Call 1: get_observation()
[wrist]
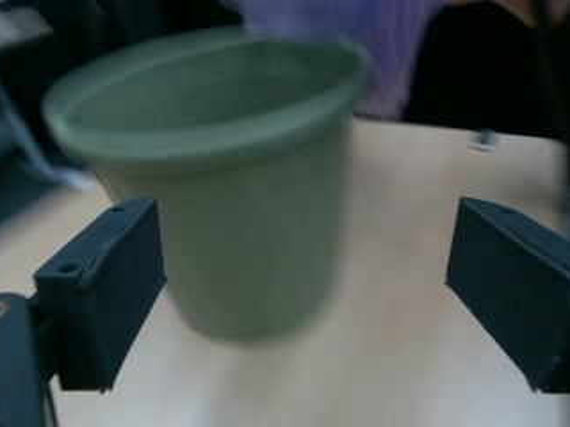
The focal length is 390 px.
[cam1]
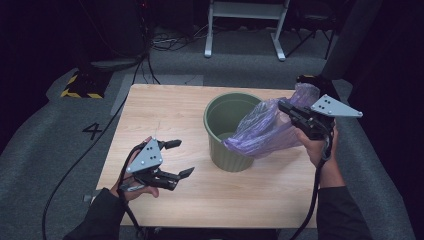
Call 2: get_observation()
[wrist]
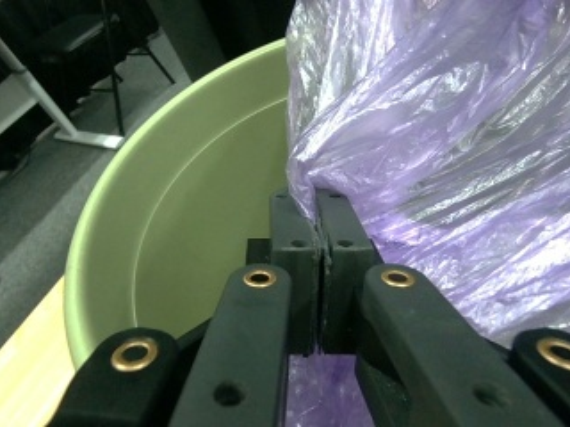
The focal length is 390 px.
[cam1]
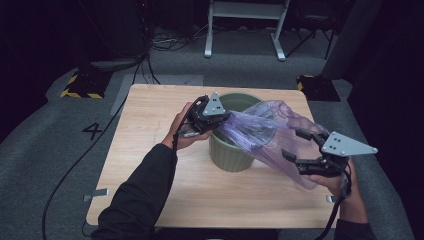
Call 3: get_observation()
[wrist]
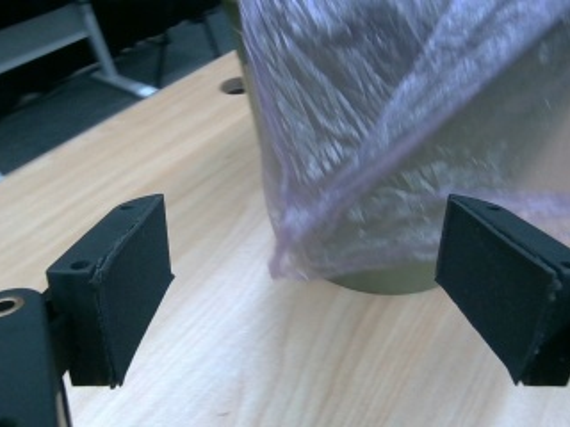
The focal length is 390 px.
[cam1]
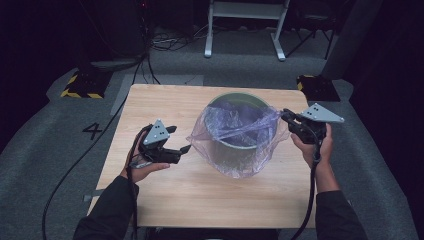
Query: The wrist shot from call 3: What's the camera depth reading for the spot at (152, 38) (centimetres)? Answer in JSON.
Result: {"answer_cm": 223.5}
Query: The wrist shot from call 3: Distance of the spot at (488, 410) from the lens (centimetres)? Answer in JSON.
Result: {"answer_cm": 21.4}
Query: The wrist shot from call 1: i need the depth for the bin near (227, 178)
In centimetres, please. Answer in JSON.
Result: {"answer_cm": 20.9}
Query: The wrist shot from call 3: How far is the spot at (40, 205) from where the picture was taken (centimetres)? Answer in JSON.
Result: {"answer_cm": 36.3}
